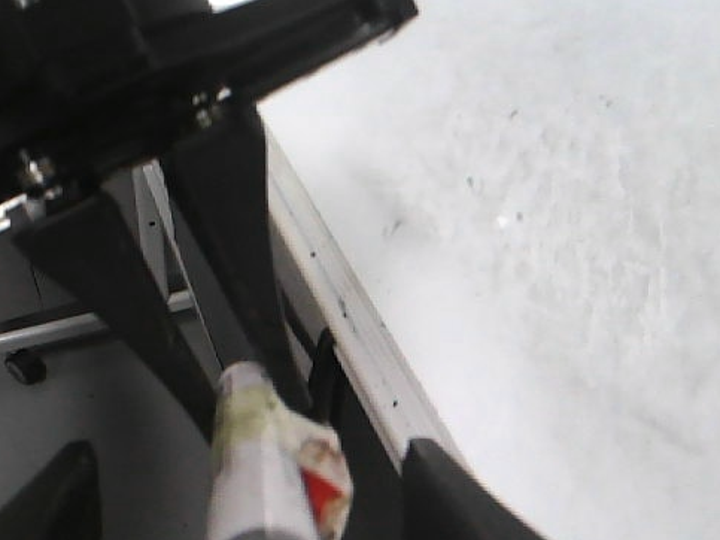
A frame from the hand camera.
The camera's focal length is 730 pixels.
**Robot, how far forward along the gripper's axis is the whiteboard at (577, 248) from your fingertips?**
12.8 cm

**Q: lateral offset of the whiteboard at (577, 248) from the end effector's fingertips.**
right 10.6 cm

